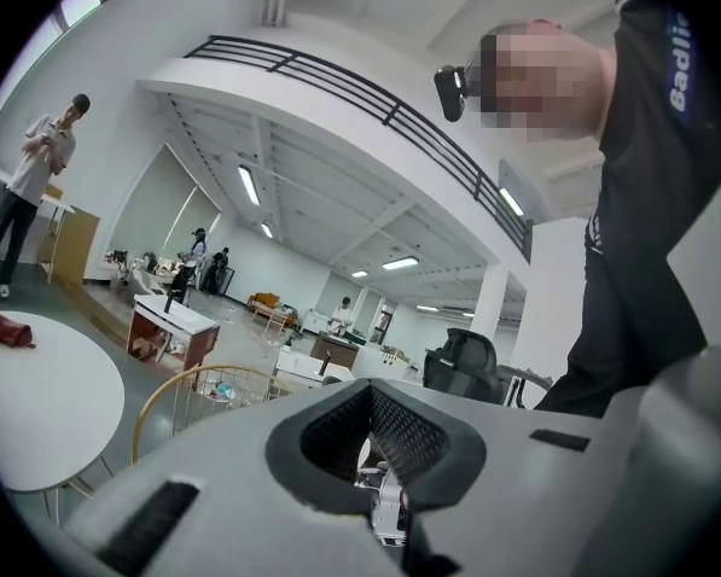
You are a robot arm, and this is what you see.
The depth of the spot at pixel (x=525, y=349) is 79.8in.
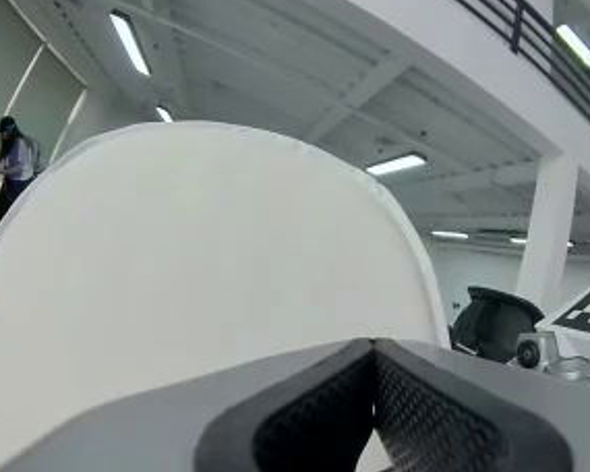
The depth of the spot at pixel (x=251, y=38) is 97.7in.
